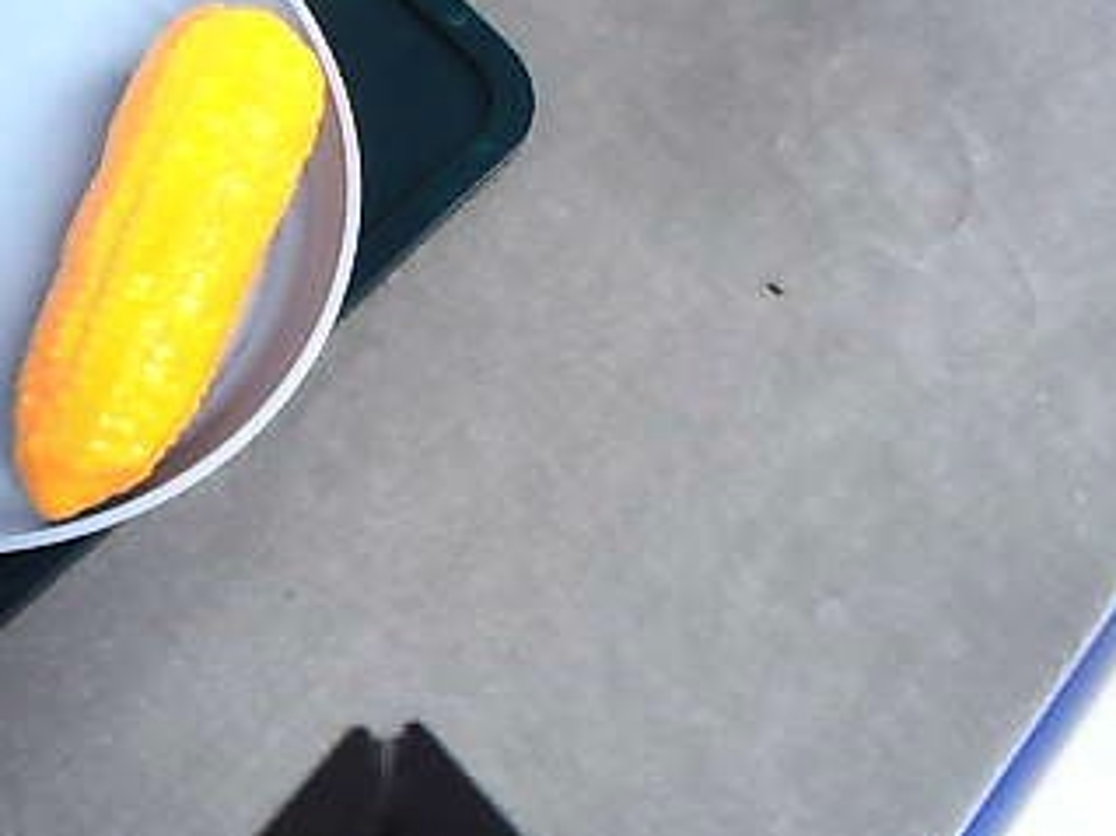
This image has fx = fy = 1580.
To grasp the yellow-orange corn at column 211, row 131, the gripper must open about 4.4 cm.
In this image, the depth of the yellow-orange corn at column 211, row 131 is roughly 36.8 cm.
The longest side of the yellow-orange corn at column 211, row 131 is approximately 13.3 cm.
